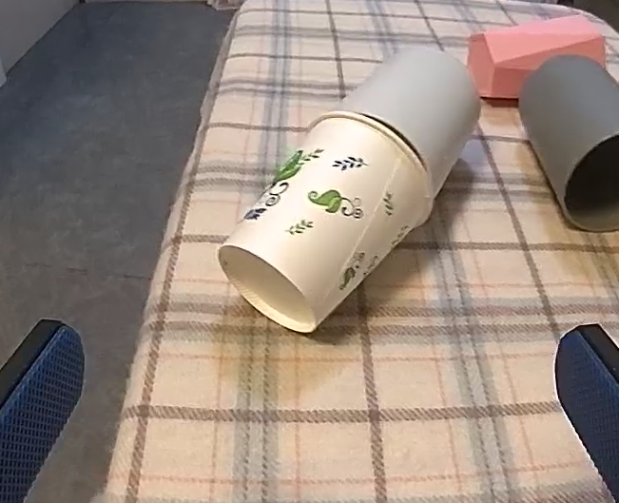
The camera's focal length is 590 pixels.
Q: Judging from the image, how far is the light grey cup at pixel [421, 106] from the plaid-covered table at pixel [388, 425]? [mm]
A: 156 millimetres.
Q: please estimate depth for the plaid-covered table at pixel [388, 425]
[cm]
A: 23 centimetres.
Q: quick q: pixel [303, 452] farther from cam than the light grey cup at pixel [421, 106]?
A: No.
